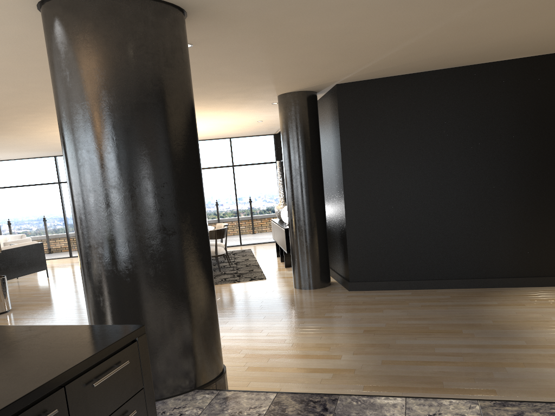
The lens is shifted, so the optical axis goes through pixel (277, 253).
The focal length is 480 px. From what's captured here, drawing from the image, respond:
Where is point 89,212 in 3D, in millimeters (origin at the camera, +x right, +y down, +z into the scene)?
(-1154, -257, 2941)

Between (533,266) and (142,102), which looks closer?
(142,102)

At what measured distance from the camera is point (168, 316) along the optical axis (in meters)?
3.12

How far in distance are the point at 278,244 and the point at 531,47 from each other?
5.50 meters

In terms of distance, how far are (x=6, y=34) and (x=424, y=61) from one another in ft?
13.4

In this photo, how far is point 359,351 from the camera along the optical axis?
4307 millimetres

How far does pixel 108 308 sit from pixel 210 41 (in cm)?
230

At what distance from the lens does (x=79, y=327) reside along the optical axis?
191 centimetres

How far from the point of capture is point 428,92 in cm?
587

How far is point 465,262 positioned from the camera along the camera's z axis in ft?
20.0

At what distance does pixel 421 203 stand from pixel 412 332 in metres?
2.08

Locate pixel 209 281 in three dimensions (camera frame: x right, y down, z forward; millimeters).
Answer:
(-479, 194, 3367)

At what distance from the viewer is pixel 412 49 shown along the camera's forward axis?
15.5 ft

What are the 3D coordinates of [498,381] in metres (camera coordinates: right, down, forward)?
(1.60, 0.93, 3.47)

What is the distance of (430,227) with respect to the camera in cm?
614

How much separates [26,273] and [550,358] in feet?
29.9

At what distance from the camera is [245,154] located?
39.5 ft

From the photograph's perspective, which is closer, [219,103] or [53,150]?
[219,103]

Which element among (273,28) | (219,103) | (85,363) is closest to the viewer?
(85,363)

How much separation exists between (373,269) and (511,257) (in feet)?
5.59

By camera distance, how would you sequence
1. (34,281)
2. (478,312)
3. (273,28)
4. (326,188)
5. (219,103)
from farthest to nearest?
(34,281), (326,188), (219,103), (478,312), (273,28)

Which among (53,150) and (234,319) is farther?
(53,150)

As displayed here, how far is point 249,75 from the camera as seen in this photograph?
17.1ft
